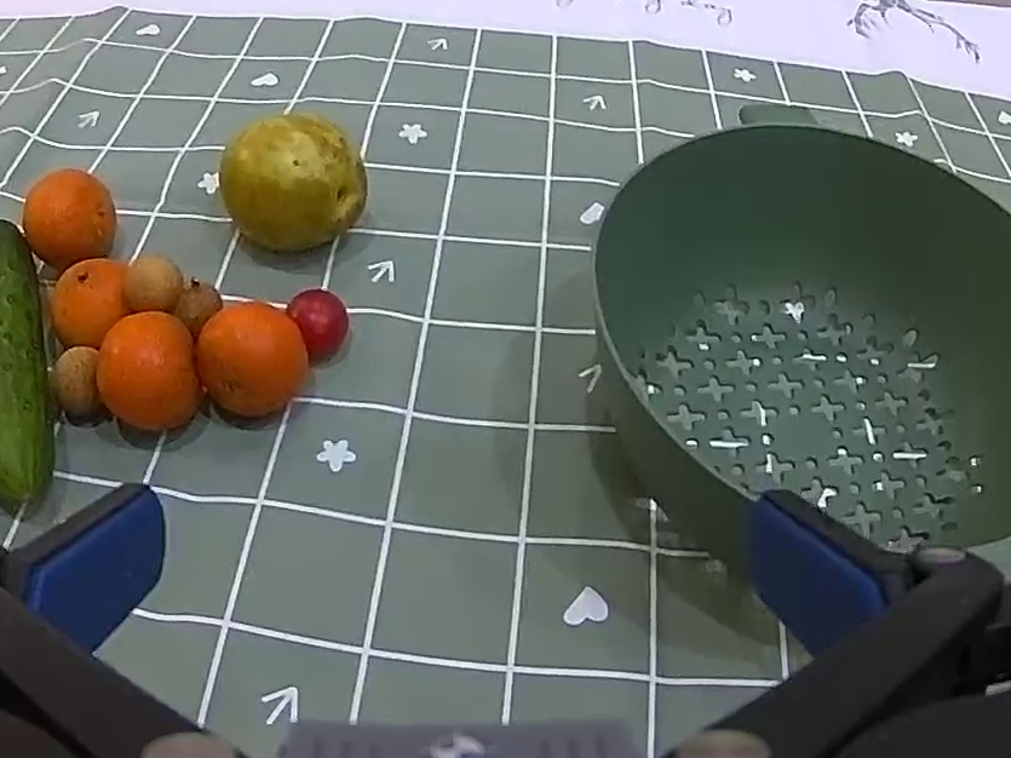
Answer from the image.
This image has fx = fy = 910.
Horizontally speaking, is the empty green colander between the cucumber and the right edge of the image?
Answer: Yes.
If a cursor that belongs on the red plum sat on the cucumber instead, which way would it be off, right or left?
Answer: Left.
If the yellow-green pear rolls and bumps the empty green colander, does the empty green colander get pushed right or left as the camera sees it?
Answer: Right.
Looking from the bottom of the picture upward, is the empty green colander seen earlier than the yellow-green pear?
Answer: Yes.
